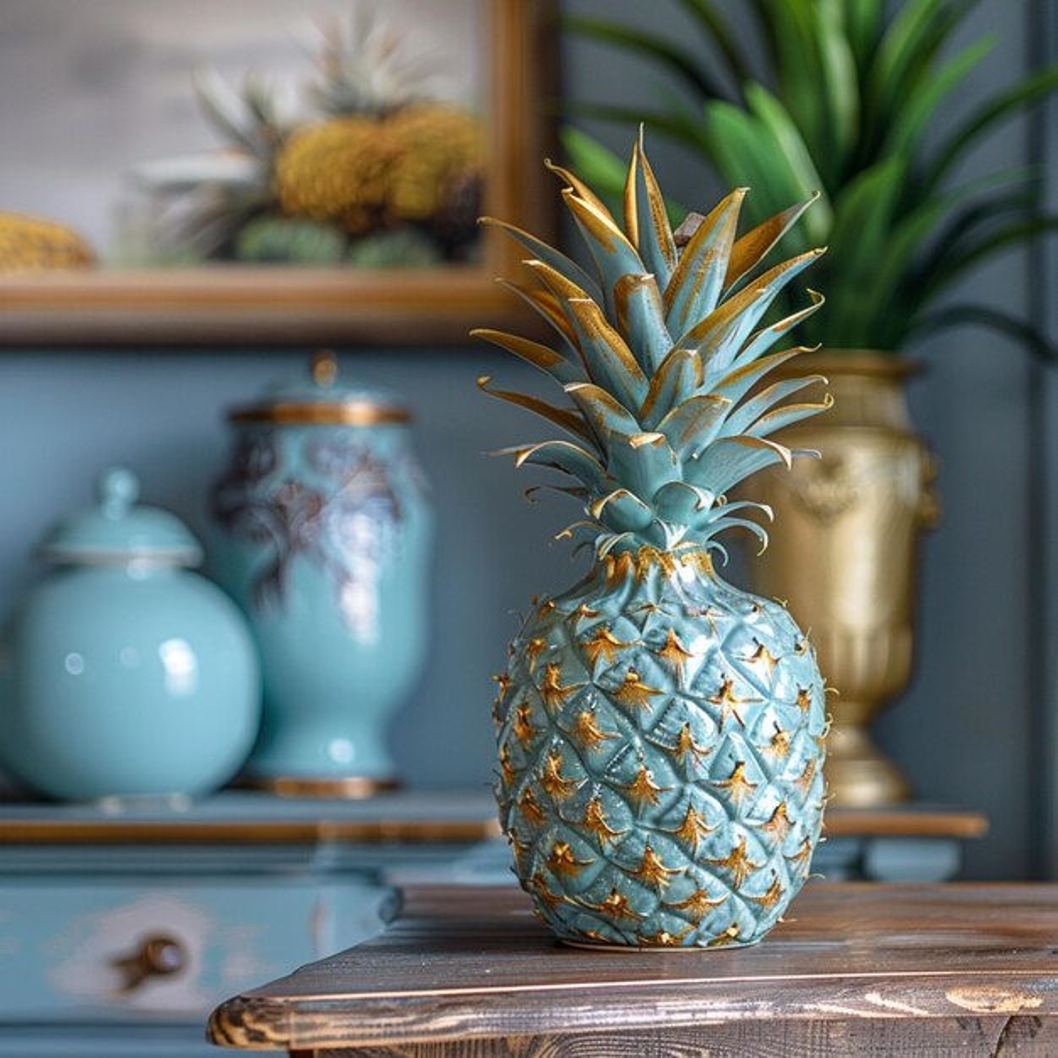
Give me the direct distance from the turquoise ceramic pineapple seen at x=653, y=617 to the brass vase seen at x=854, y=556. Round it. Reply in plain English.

Just about 0.5 meters.

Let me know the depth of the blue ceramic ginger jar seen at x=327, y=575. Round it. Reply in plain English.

That's 1.8 meters.

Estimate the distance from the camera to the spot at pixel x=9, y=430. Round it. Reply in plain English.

About 1.9 meters from the camera.

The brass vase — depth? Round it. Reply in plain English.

The camera is 1.7 meters from the brass vase.

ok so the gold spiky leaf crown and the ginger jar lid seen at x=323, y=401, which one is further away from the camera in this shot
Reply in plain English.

The ginger jar lid, it's more distant.

